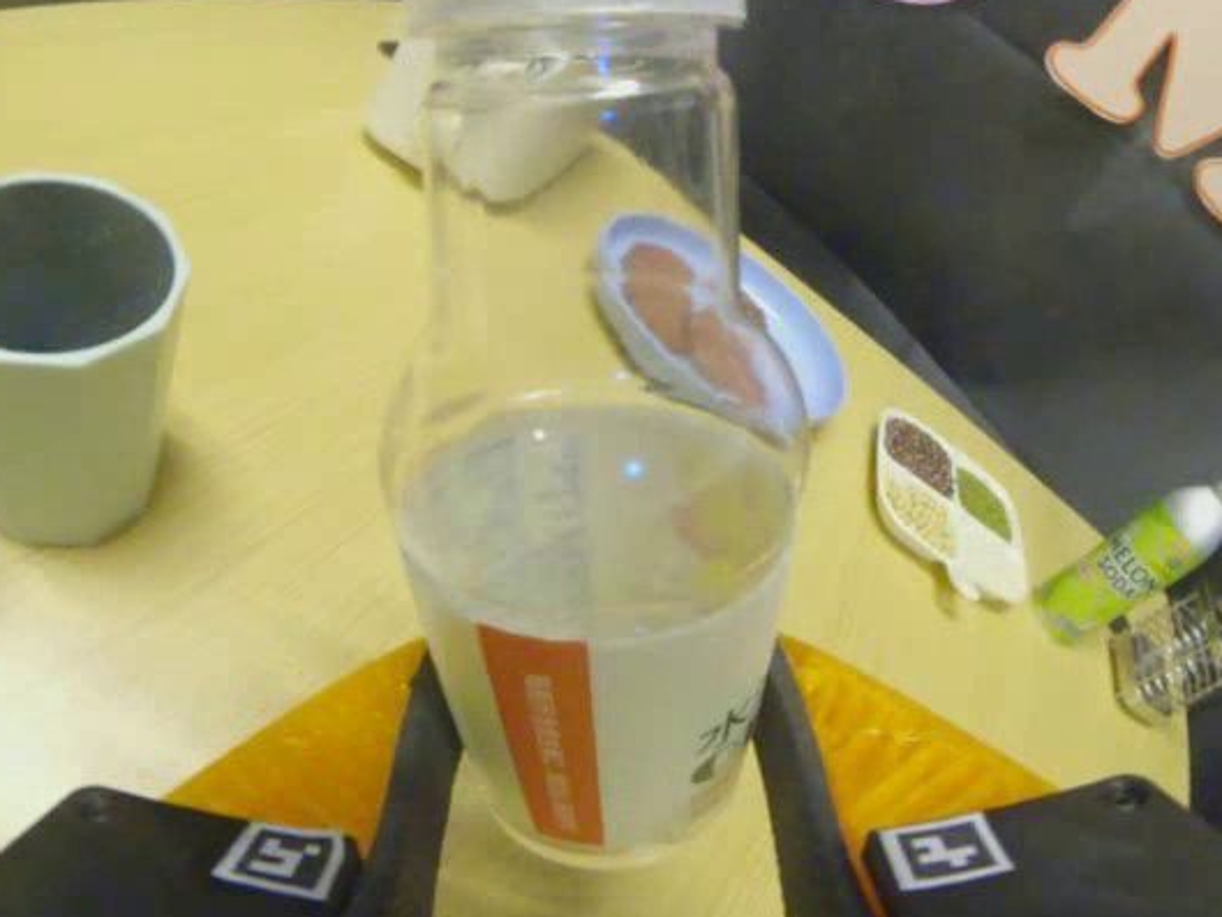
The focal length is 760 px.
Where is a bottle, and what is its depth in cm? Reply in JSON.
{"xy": [592, 430], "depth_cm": 8.6}
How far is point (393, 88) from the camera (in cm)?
45.2
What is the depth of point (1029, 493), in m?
0.571
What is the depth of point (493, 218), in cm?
8.3
